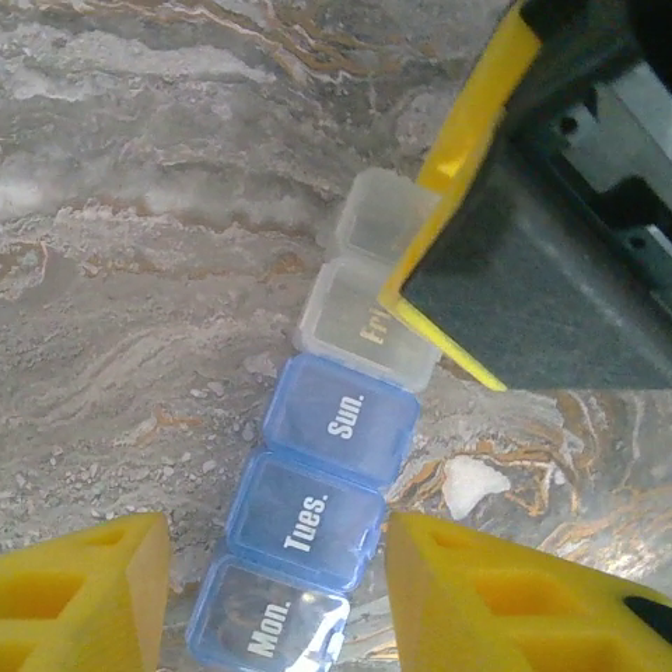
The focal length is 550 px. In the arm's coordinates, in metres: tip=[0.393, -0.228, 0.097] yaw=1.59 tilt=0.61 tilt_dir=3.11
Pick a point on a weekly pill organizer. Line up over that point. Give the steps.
Weekly pill organizer: at (326, 462)
Where the gripper would land: (271, 502)
Gap right in the picture ≈ 0.014 m
Gap up in the picture ≈ 0.011 m
Picture right, in the arm's axes = (cos(yaw), sin(yaw)) = (cos(1.59), sin(1.59)) = (-0.019, 1.000)
Picture up, in the arm's axes = (-sin(yaw), cos(yaw)) = (-1.000, -0.019)
Move = gap right × picture right + gap up × picture up = 0.014 × (-0.019, 1.000) + 0.011 × (-1.000, -0.019) = (-0.011, 0.014) m
New position = tip + move = (0.393, -0.228) + (-0.011, 0.014) = (0.382, -0.214) m
Length of the move = √((-0.011)² + 0.014²) = 0.018 m
Lined up to begin with (within 0.02 m)? 0.018 < 0.02, so yes
